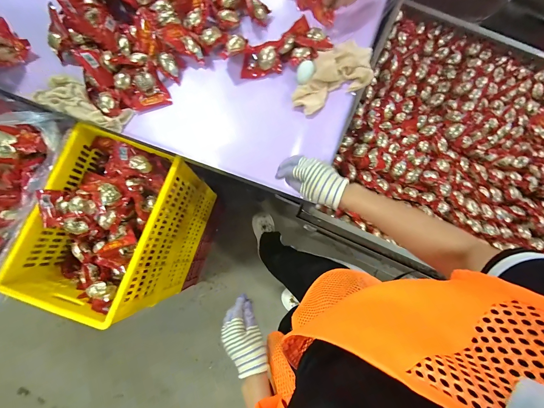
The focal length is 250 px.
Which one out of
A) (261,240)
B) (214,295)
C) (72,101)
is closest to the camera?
(72,101)

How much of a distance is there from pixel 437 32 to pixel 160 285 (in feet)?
4.271

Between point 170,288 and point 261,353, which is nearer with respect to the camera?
point 261,353

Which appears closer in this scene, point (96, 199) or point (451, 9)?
point (96, 199)

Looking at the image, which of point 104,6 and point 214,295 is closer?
point 104,6

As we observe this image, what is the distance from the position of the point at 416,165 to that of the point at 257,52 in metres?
0.596

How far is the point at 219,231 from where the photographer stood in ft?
4.394

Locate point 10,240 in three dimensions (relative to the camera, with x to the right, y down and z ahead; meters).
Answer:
(-0.636, 0.088, 0.615)

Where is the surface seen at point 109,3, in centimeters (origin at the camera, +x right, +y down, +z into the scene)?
(-45.9, -56.5, 71.5)

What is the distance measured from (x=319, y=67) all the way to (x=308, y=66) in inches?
1.21

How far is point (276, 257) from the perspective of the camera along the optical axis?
927mm

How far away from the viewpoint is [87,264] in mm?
684

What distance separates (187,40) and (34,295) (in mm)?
742

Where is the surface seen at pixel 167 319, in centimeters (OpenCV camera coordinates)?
(-53.7, 58.9, 129.7)

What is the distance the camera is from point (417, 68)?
85.7cm

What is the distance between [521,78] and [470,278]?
110.7cm

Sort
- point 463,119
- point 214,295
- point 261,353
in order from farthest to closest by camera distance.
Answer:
point 214,295, point 463,119, point 261,353

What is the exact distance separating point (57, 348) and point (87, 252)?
98.7cm

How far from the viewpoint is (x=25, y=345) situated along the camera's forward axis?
1220 mm

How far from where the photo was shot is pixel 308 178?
460 millimetres

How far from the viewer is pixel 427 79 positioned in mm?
875

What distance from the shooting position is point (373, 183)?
772 mm

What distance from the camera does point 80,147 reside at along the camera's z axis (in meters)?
0.701
